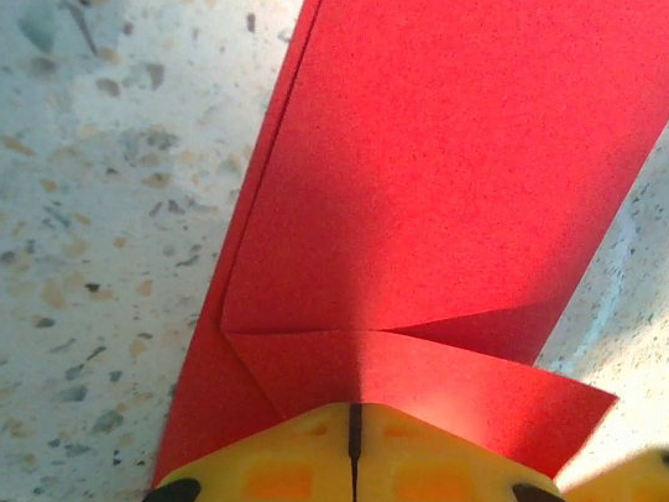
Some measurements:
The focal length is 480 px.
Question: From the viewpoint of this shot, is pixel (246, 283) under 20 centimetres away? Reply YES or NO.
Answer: YES

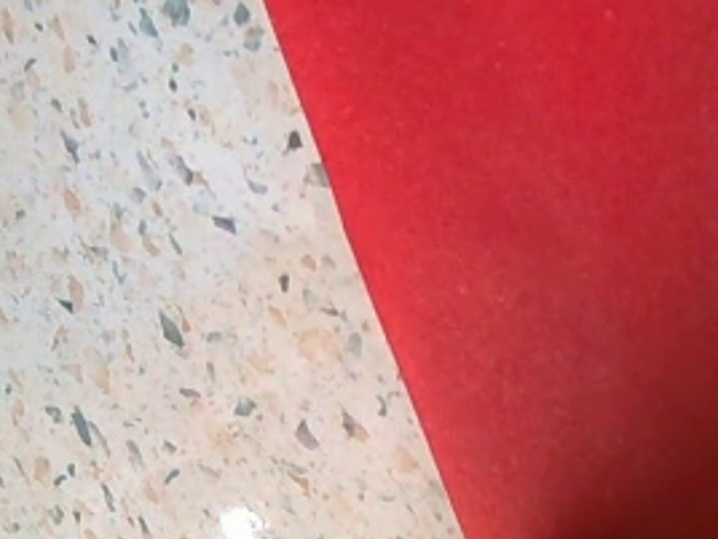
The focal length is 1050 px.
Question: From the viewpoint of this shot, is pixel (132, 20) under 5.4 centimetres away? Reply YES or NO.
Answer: NO

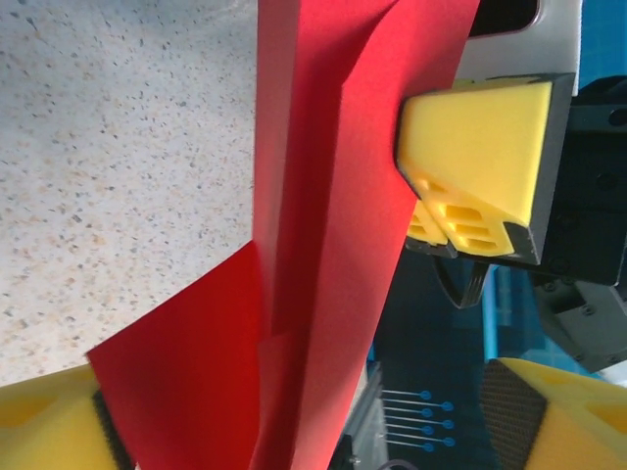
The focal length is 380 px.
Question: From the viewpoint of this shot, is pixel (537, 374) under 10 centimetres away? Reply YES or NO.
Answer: YES

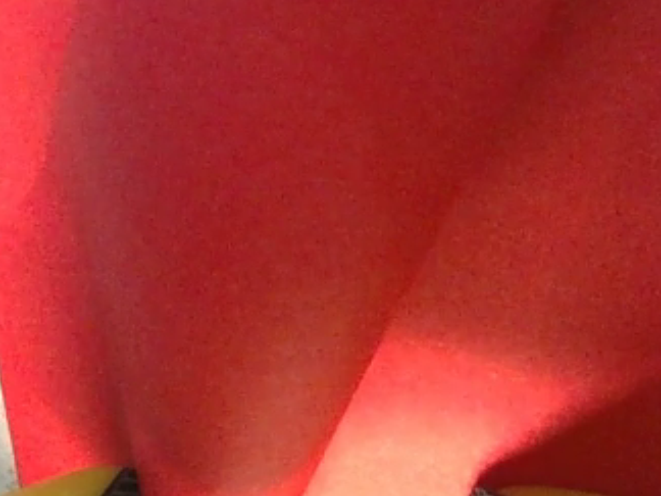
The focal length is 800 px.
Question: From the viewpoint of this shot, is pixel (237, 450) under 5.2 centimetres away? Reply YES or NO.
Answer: NO

